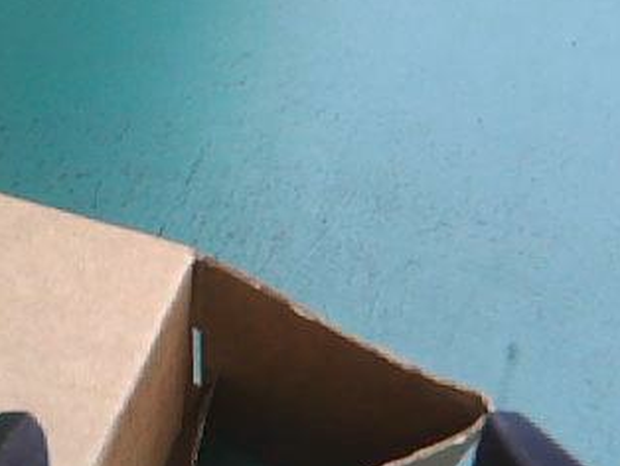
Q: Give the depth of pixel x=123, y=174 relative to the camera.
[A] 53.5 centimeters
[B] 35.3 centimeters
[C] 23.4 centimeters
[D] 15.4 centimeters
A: [A] 53.5 centimeters
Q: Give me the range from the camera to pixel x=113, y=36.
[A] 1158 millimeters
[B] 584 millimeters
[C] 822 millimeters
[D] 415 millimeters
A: [B] 584 millimeters
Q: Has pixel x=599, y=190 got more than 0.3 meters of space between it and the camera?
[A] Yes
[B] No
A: [A] Yes
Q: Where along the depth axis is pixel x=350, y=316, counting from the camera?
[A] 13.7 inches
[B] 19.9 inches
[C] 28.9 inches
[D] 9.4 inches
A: [B] 19.9 inches
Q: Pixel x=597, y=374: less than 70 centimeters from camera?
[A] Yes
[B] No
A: [A] Yes
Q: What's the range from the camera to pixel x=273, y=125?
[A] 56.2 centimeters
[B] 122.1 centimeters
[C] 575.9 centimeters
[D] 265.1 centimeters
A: [A] 56.2 centimeters
